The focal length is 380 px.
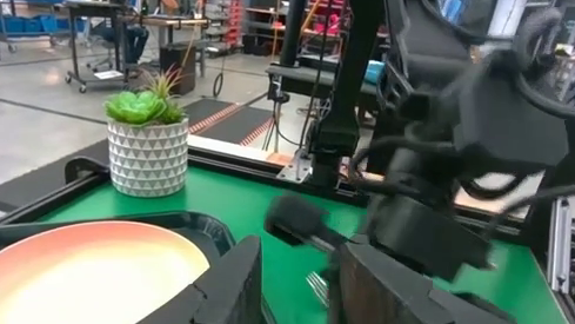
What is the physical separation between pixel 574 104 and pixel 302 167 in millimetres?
459

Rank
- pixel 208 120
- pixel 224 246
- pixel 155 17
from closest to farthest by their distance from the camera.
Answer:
pixel 224 246, pixel 208 120, pixel 155 17

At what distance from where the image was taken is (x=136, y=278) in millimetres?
458

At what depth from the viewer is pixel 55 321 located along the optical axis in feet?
1.241

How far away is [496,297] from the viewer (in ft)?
1.727

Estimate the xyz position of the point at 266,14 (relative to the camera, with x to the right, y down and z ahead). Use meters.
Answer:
(-0.318, -2.127, 5.647)

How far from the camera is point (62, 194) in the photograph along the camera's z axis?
59.5 cm

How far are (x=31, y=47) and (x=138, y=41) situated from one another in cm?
244.9

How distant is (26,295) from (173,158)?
31.0cm

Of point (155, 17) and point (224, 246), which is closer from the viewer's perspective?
point (224, 246)

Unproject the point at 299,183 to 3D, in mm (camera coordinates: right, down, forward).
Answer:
(22, 42, 743)

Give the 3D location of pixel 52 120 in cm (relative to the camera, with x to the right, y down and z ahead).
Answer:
(-223.2, -39.2, 350.1)

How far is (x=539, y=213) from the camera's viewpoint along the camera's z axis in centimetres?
63.7

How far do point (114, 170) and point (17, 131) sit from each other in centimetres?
325.1

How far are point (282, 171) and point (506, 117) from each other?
1.883ft

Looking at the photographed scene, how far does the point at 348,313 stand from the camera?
0.093 m

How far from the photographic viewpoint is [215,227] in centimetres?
55.9

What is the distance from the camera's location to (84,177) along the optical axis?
0.661 m

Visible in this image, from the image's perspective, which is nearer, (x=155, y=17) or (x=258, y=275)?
(x=258, y=275)

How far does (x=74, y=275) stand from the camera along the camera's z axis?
44.6 cm

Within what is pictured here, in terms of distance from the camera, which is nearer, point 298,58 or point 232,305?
point 232,305

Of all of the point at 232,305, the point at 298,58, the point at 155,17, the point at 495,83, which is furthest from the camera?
the point at 155,17

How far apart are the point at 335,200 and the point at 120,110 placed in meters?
0.412
